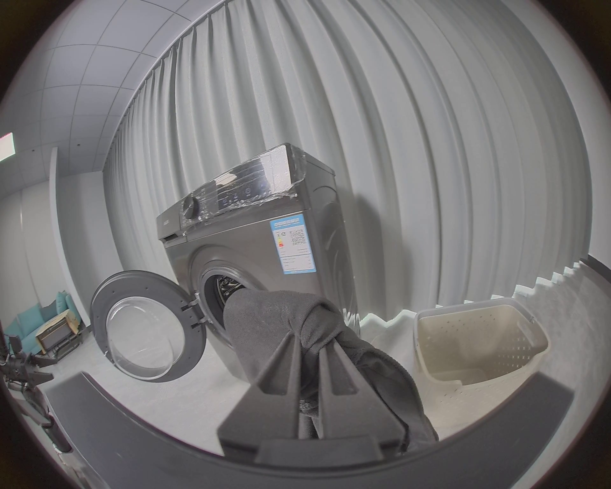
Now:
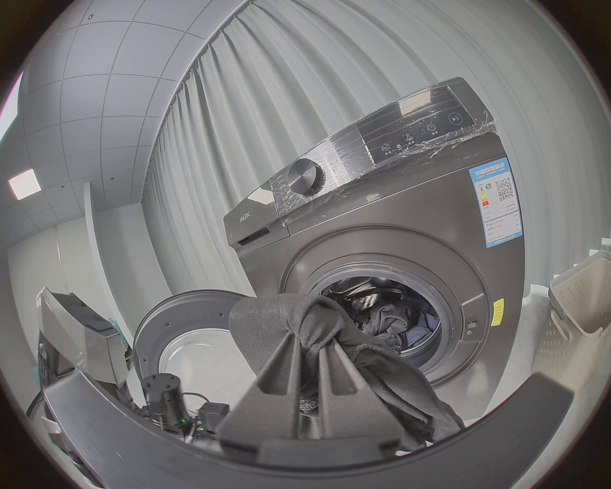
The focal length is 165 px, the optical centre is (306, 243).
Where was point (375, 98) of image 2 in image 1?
[307, 119]
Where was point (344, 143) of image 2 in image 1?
[208, 192]
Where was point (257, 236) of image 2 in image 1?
[172, 237]
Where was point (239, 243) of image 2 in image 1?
[163, 239]
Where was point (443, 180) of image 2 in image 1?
[254, 226]
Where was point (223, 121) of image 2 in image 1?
[185, 112]
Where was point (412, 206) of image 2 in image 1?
[239, 238]
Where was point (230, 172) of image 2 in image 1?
[182, 163]
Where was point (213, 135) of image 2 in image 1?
[174, 122]
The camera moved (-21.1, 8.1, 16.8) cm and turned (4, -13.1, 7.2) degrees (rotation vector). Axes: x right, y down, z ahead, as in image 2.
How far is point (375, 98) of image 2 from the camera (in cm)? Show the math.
In image 1: (307, 119)
Lens distortion: too large to triangulate
Depth ≈ 55.1 cm
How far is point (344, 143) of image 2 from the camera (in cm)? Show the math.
In image 1: (208, 192)
Lens distortion: too large to triangulate
Depth ≈ 22.4 cm
